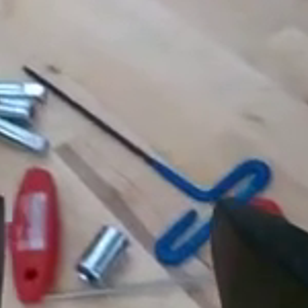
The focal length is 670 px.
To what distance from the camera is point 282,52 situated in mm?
426

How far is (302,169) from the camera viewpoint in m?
0.369

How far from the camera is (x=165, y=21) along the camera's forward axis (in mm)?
453

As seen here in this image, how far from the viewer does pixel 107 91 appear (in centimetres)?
41.4

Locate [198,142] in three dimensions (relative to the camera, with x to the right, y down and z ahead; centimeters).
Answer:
(2.3, -0.7, 38.4)

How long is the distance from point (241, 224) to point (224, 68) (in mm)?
331

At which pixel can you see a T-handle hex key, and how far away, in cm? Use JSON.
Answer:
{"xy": [188, 192], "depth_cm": 36.0}

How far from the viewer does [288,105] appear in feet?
1.306

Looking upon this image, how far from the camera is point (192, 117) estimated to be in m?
0.395

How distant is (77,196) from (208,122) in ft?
0.292

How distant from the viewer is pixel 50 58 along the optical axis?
0.437m

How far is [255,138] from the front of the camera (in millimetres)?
384

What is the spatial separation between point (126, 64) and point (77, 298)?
0.165 metres

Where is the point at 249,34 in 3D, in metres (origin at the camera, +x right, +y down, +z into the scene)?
(0.060, -0.078, 0.439)

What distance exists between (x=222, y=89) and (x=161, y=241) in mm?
114
